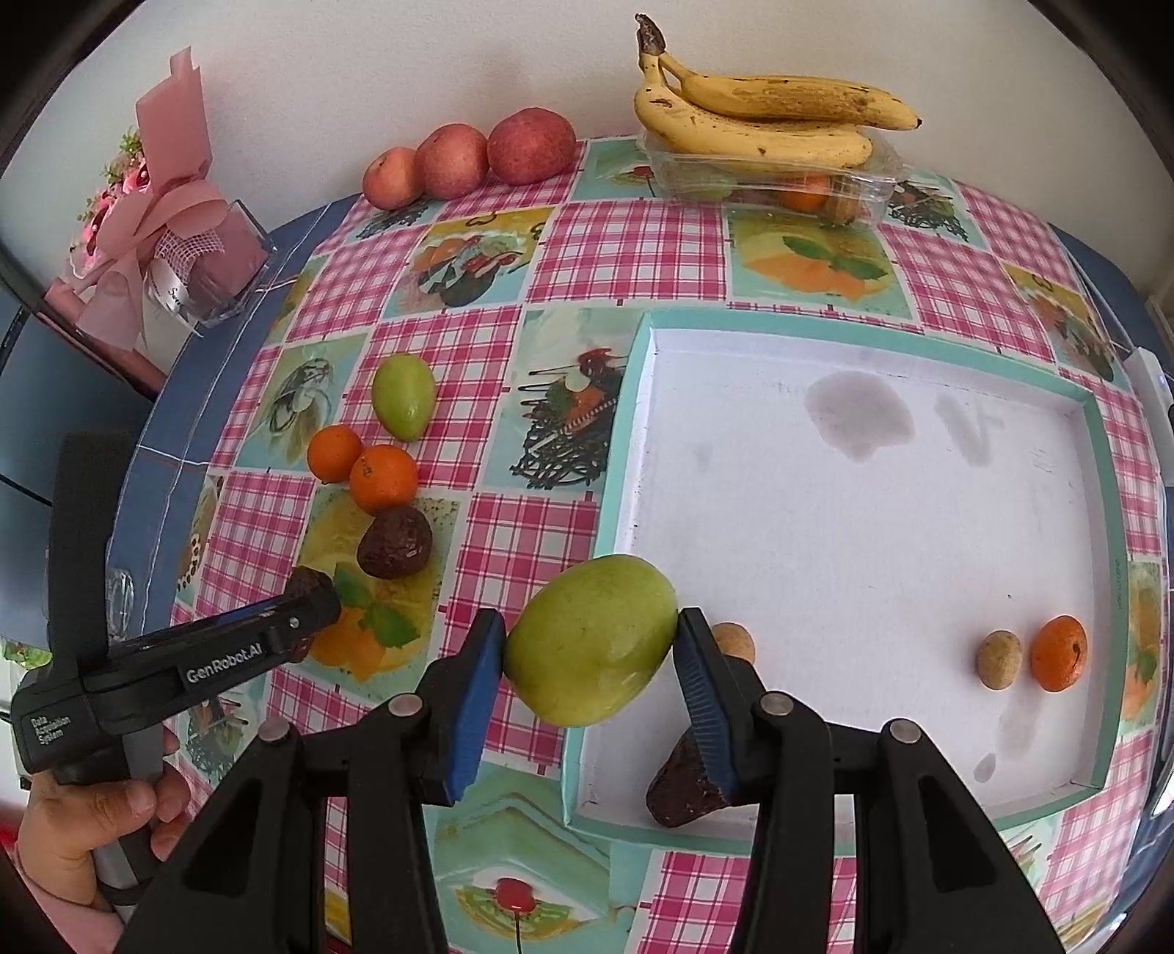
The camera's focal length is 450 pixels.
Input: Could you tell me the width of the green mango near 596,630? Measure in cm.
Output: 5.0
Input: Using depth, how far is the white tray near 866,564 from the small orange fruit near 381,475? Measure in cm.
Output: 23.4
